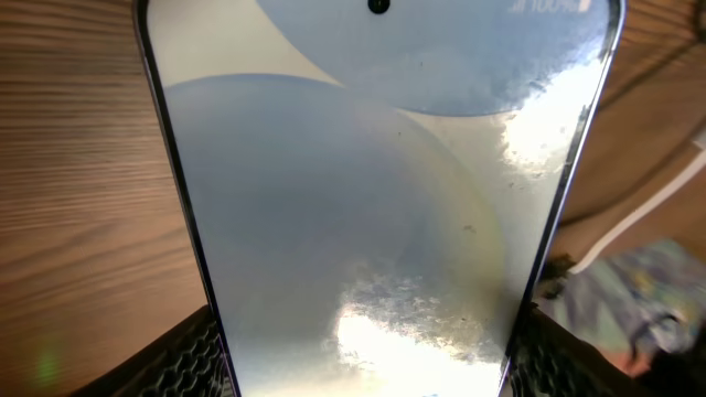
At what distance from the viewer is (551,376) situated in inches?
2.83

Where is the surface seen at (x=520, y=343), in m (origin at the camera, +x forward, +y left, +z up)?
(0.085, -0.040, -0.034)

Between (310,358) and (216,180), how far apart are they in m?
0.05

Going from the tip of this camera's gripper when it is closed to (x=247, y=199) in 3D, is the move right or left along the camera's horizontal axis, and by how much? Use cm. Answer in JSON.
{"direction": "left", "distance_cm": 2.0}

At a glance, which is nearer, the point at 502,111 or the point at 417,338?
the point at 502,111

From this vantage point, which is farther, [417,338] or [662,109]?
[662,109]

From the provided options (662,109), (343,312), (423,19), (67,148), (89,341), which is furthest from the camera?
(662,109)

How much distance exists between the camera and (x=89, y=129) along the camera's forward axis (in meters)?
0.15

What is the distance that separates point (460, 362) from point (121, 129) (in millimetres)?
159

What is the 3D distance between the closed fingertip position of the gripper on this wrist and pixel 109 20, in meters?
0.13

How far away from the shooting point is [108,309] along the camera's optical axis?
0.767 feet

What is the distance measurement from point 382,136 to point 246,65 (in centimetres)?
2.5

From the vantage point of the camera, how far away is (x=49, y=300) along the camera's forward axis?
0.682 ft

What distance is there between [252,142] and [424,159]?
3.1 cm

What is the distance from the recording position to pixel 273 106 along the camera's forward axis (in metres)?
0.06

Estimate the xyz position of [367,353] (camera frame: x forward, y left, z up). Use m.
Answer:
(0.090, -0.004, -0.039)

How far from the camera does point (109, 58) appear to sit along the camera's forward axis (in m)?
0.13

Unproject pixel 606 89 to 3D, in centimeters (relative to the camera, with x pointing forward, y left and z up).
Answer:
(27.4, -19.5, 8.4)

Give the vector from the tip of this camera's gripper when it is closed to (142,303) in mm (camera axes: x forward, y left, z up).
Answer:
(147, 143, -38)

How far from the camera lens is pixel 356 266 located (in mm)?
77

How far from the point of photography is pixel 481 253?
75mm

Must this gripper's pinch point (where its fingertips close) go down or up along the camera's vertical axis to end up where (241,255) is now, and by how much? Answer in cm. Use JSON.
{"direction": "up", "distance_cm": 2.2}

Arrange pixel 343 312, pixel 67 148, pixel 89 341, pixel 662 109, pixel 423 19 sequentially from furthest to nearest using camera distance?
pixel 662 109
pixel 89 341
pixel 67 148
pixel 343 312
pixel 423 19

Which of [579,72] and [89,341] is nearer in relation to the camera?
[579,72]

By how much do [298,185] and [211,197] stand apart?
17mm

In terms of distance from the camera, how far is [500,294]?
8.0 cm
